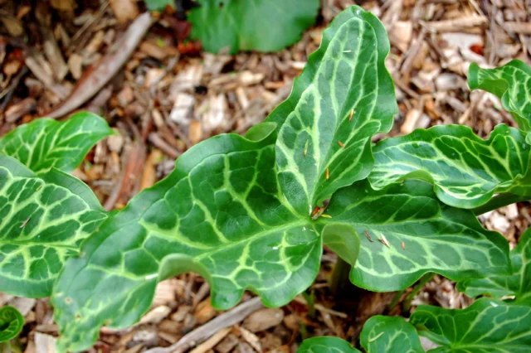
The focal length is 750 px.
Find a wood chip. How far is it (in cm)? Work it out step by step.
Pixel: (455, 23)
Edge pixels: (421, 23), (486, 20)
Size in the image = sqrt((486 - 421)**2 + (23 - 20)**2) = 65 px
True size ~ 5.0 cm
Depth = focal length * true size / size in the image = 750 * 5.0 / 65 = 57.7 cm
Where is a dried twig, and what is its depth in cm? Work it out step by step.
Pixel: (105, 67)
Edge pixels: (56, 118), (151, 17)
Size in the image = sqrt((151 - 56)**2 + (118 - 17)**2) = 139 px
True size ~ 10.4 cm
Depth = focal length * true size / size in the image = 750 * 10.4 / 139 = 56.1 cm
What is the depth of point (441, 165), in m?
0.399
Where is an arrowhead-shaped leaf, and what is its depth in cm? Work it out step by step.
Pixel: (239, 199)
Edge pixels: (60, 348), (388, 77)
Size in the image = sqrt((388 - 60)**2 + (348 - 77)**2) = 425 px
True size ~ 20.5 cm
Depth = focal length * true size / size in the image = 750 * 20.5 / 425 = 36.2 cm
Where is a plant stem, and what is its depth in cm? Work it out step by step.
Pixel: (339, 277)
Edge pixels: (336, 295), (343, 259)
Size in the image = sqrt((343 - 336)**2 + (295 - 259)**2) = 37 px
True size ~ 2.2 cm
Depth = focal length * true size / size in the image = 750 * 2.2 / 37 = 44.6 cm
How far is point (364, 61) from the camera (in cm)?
38.3
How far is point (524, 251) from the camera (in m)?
0.420
